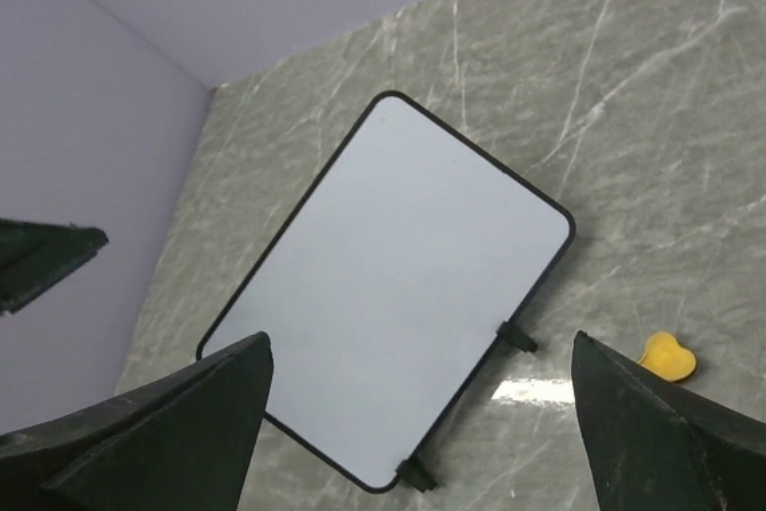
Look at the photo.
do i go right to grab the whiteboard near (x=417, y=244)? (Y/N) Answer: N
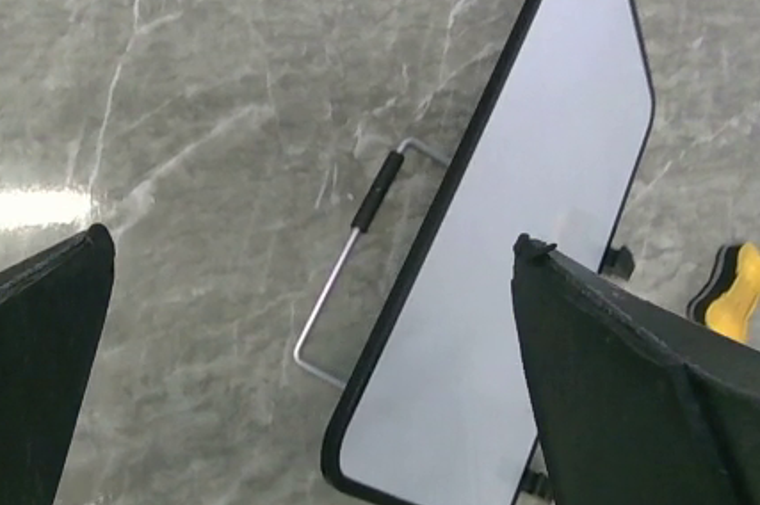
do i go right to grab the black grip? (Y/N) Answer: Y
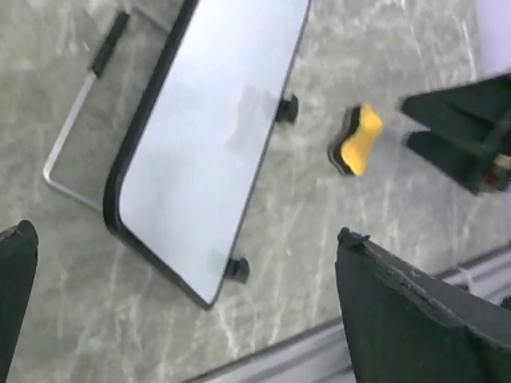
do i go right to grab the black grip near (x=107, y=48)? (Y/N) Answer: N
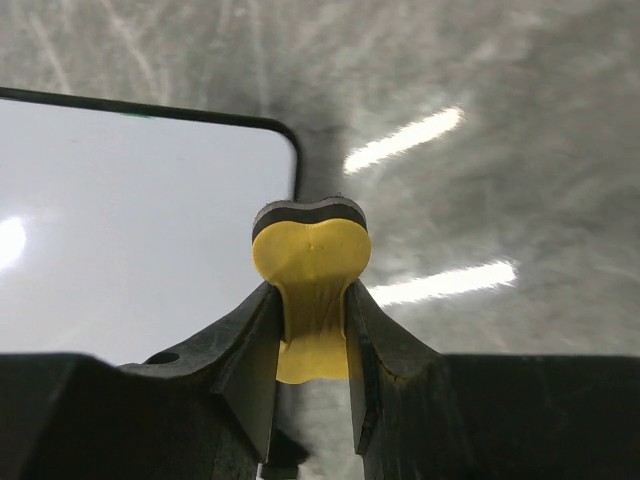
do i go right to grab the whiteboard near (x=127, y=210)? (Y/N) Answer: N
